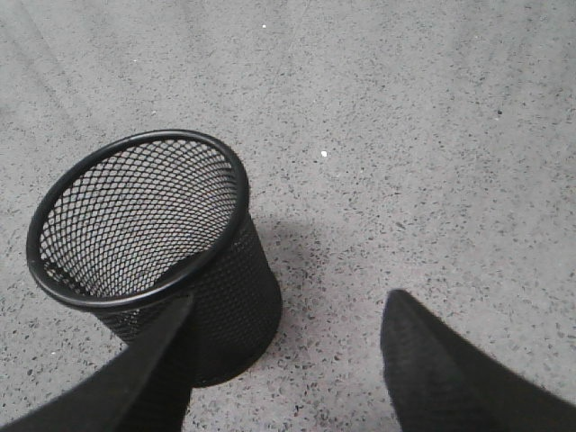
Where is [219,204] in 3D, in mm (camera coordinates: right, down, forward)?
(-38, -1, 234)

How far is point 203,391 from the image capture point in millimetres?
222

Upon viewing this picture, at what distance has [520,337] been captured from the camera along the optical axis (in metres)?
0.214

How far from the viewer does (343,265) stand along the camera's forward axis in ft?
0.836

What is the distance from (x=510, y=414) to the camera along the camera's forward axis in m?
0.062

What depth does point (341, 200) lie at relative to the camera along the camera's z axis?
0.287 m

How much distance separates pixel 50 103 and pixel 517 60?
1.340 feet

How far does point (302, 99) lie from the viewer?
36.2 centimetres

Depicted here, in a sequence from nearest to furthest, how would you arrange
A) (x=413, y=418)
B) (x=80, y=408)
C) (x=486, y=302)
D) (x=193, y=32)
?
(x=80, y=408) < (x=413, y=418) < (x=486, y=302) < (x=193, y=32)

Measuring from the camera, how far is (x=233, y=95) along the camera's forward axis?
1.247ft

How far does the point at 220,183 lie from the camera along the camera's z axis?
0.692ft

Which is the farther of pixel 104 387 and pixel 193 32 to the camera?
pixel 193 32

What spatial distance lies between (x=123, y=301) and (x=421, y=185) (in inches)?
7.83

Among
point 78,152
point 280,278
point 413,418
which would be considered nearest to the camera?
point 413,418

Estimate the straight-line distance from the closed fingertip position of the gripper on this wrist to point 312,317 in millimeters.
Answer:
124

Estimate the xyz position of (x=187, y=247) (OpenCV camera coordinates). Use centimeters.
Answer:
(-6.2, 2.5, 26.3)

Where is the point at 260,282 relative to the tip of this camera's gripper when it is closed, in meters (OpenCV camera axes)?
(-0.015, 0.004, 0.090)

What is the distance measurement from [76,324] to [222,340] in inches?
4.31

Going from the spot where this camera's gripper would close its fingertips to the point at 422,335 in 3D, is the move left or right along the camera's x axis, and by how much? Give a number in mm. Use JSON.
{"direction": "right", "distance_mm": 25}

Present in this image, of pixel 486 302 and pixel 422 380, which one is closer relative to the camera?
pixel 422 380

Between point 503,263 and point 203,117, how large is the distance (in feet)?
0.818

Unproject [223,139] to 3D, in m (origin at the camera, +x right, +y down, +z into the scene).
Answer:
(-0.053, -0.052, 0.344)

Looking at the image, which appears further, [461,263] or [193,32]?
[193,32]

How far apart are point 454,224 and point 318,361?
113mm

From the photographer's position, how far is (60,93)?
42.7 cm

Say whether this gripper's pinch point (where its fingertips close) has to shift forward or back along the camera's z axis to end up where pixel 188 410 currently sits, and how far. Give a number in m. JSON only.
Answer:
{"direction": "back", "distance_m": 0.017}
